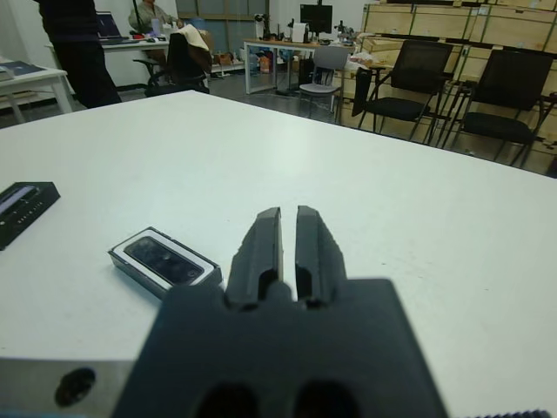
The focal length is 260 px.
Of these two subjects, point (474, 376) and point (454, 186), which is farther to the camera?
point (454, 186)

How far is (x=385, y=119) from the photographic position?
2.51 meters

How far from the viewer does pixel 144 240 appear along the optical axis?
0.27m

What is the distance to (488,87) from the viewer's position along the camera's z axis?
1.90m

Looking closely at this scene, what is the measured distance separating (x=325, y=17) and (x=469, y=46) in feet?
8.05

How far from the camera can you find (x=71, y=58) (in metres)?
1.40

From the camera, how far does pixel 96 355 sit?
0.20 m

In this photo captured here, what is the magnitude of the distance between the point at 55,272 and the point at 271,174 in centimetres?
30.9

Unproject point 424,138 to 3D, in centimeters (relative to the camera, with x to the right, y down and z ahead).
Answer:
(125.8, -78.5, 237.0)

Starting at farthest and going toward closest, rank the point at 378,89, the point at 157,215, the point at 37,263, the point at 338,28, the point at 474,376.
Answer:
the point at 338,28
the point at 378,89
the point at 157,215
the point at 37,263
the point at 474,376

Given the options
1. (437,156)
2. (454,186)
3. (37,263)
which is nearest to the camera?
(37,263)

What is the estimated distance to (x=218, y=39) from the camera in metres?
4.56

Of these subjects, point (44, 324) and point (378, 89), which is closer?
point (44, 324)

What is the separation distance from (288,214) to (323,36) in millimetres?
4415

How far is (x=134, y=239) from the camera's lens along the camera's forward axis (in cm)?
27.1

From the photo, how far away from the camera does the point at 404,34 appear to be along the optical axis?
2453 millimetres

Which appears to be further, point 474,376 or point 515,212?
point 515,212

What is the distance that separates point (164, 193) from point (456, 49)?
2673mm

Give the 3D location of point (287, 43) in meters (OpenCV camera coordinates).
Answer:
(0.004, -2.394, 3.419)

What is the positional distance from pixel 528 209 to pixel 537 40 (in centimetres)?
233.5

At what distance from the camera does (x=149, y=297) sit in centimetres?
24.1

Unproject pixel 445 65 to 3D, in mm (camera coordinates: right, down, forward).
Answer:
(1274, -1273, 2064)

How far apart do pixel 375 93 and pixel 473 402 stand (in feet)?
8.67
